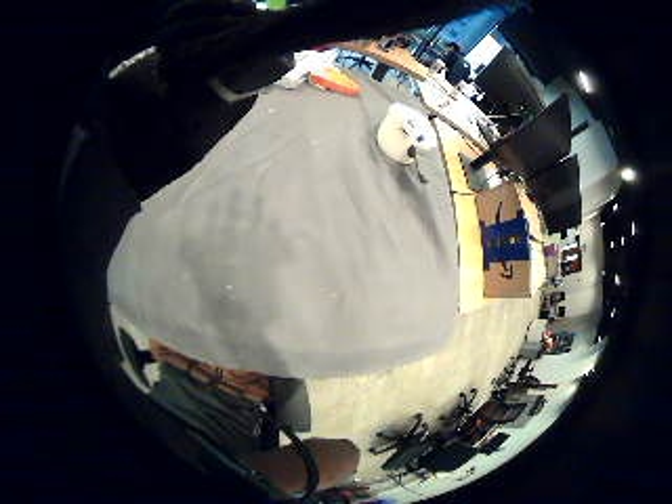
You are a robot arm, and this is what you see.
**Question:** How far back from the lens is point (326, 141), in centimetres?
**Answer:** I'd say 29.8 cm.

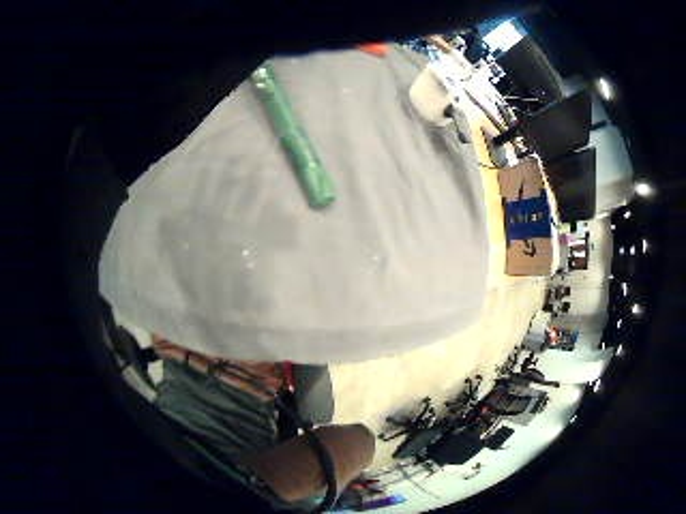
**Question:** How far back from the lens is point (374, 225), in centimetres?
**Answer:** I'd say 20.4 cm.

